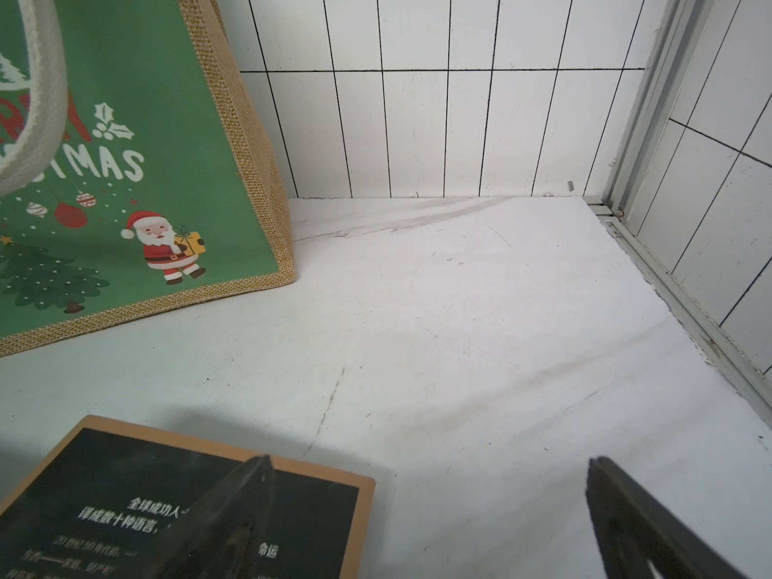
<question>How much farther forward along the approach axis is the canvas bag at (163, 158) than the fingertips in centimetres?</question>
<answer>17.6</answer>
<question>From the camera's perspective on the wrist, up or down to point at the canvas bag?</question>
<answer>up</answer>
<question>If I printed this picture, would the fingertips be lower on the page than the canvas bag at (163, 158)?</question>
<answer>yes</answer>
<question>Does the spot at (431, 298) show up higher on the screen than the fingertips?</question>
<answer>yes</answer>
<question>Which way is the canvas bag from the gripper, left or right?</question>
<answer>left</answer>
